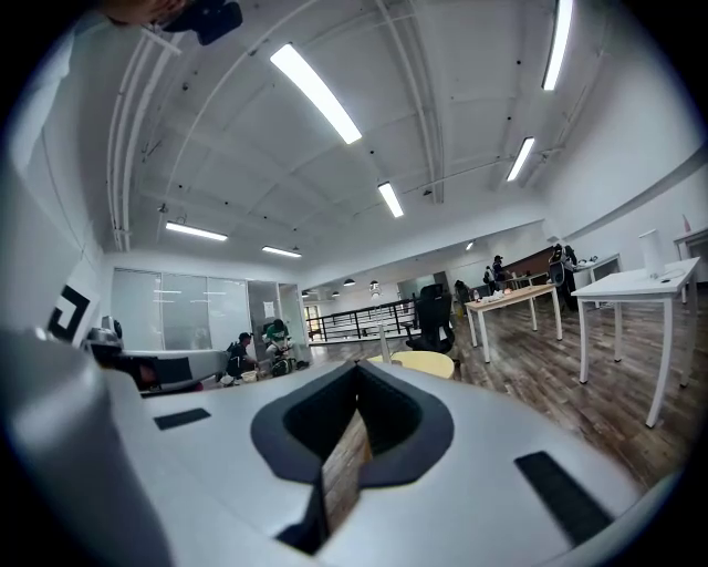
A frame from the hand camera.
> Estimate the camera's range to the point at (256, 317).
4.26 m
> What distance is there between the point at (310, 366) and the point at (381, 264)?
3.28 m
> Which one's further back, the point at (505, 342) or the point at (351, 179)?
The point at (351, 179)
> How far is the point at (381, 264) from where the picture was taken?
4.85 m
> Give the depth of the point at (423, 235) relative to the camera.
4.33 m
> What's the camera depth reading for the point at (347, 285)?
6.30 m
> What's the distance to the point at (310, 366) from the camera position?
3.36 m
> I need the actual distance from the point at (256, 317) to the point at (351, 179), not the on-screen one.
4.34 m
